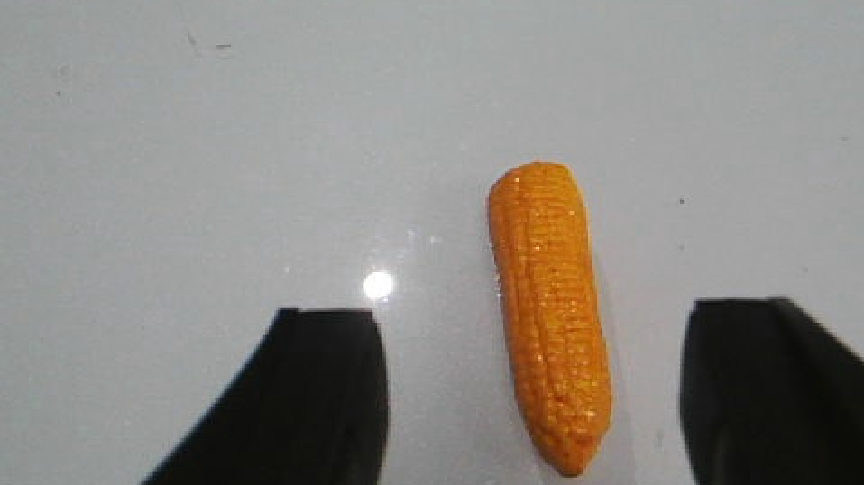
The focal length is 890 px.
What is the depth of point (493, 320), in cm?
39.6
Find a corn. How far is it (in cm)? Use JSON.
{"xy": [538, 217], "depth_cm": 37.8}
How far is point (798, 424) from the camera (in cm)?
9.0
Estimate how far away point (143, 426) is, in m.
0.37
